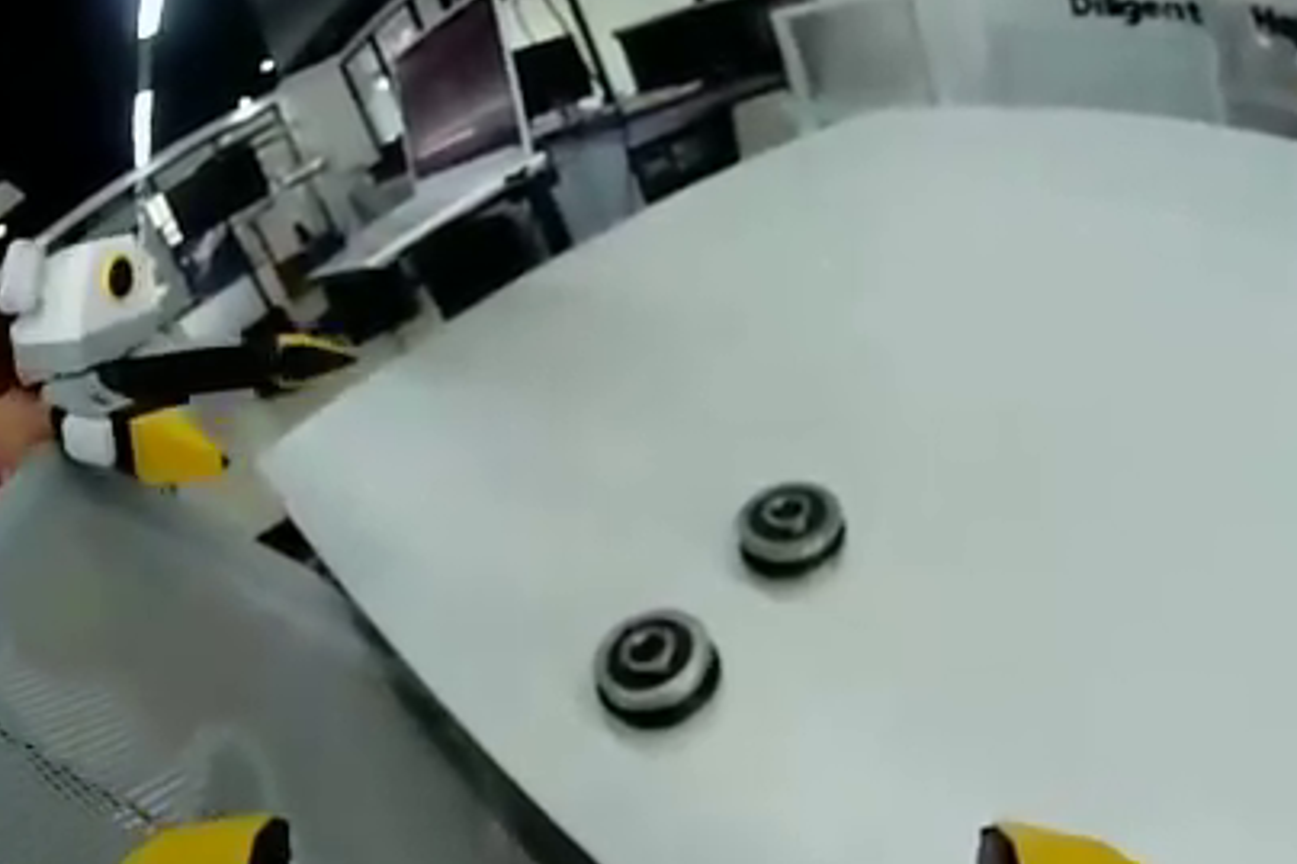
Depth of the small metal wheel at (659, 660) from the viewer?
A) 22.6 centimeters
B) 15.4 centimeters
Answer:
A
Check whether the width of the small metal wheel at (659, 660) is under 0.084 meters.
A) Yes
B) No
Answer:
A
